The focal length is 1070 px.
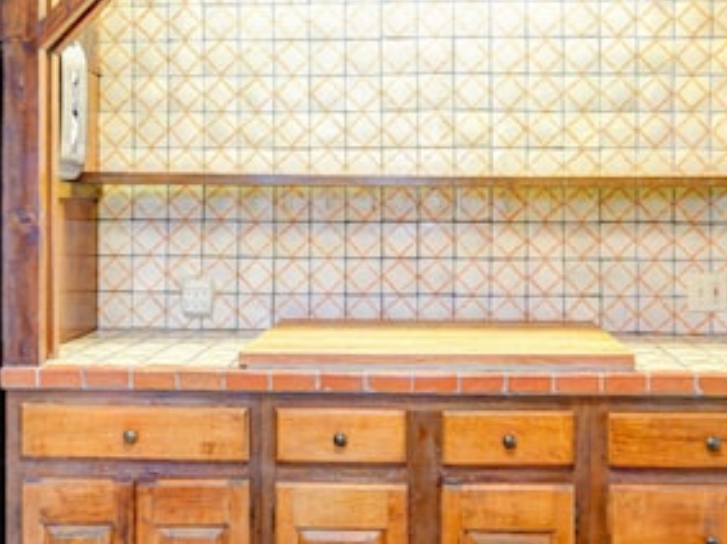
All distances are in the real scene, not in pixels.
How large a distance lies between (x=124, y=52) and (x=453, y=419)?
5.19 ft

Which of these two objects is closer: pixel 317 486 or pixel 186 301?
pixel 317 486

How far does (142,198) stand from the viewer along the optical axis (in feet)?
10.8

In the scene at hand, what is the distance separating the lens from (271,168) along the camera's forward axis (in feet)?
10.8

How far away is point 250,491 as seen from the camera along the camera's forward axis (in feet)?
8.48

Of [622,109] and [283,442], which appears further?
[622,109]

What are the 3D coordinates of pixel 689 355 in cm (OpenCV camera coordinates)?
(85, 22, 285)

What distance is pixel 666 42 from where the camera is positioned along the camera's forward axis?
3.23 m

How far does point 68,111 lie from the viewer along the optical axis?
2.80 metres

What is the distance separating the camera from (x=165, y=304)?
3.31 meters

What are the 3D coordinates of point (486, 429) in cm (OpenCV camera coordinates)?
(29, 38, 257)

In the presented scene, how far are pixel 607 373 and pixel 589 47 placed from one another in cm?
116

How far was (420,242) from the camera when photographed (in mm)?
3288

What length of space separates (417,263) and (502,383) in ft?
2.66

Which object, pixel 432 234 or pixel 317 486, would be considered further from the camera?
pixel 432 234

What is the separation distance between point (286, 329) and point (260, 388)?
19.0 inches

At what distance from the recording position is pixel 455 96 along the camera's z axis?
328 centimetres

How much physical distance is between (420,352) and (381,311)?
657 mm

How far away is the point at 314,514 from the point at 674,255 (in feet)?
4.60

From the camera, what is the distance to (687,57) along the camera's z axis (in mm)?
3228

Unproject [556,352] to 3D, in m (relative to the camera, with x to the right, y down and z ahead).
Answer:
(0.46, 0.20, 2.62)
